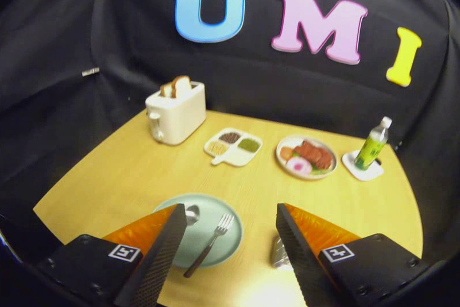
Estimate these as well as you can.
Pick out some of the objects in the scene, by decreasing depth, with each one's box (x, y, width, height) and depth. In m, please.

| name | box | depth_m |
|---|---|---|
| bread slice | [172, 75, 20, 23] | 0.590 |
| bread slice | [160, 83, 13, 14] | 0.570 |
| white divided sauce dish | [204, 128, 59, 39] | 0.558 |
| white toaster | [145, 82, 61, 63] | 0.546 |
| green drink bottle | [354, 117, 38, 54] | 0.413 |
| silver spoon | [185, 205, 15, 22] | 0.382 |
| fork | [184, 214, 50, 64] | 0.366 |
| light green plate | [154, 194, 89, 74] | 0.329 |

